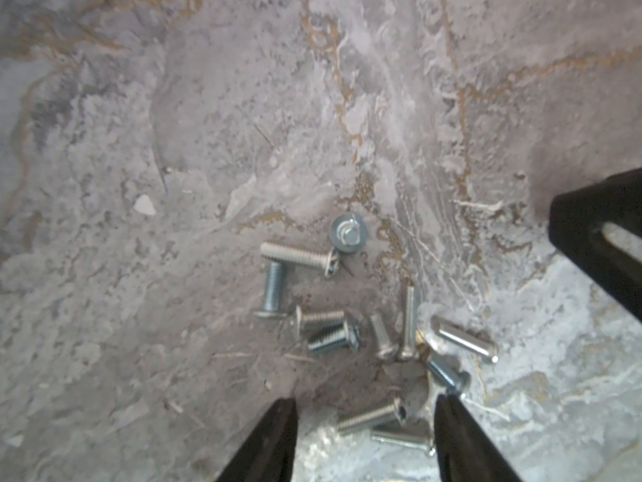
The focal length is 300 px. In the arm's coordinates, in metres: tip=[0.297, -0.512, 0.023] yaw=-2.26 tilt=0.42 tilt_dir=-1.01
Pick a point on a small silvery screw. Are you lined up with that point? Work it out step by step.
Small silvery screw: pixel (335, 337)
Spot straight below the gripper: (364, 398)
Error right in the image ≈ -0.009 m
Error up in the image ≈ 0.020 m
Image right, in the arm's axes = (cos(yaw), sin(yaw)) = (cos(-2.26), sin(-2.26)) = (-0.636, -0.772)
Image up, in the arm's axes = (-sin(yaw), cos(yaw)) = (0.772, -0.636)
Move = error right × image right + error up × image up = -0.009 × (-0.636, -0.772) + 0.020 × (0.772, -0.636) = (0.021, -0.006) m
Target = tip + move = (0.297, -0.512) + (0.021, -0.006) = (0.318, -0.518) m
Length of the move = √(0.021² + (-0.006)²) = 0.022 m
Lined up (within 0.02 m)? 0.022 ≥ 0.02, so no
